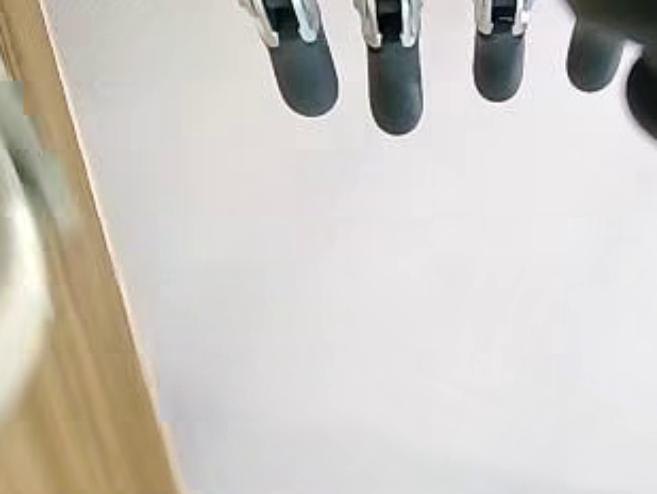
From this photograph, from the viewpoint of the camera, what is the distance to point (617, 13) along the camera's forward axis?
0.178 feet

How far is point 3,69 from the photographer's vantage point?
208mm

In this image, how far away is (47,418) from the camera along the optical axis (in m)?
0.208

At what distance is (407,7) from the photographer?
5.41 inches

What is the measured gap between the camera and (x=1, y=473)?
0.673 ft

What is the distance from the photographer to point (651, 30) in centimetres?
5.2

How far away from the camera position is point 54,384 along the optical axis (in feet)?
0.684

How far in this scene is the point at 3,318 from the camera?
20.5 cm
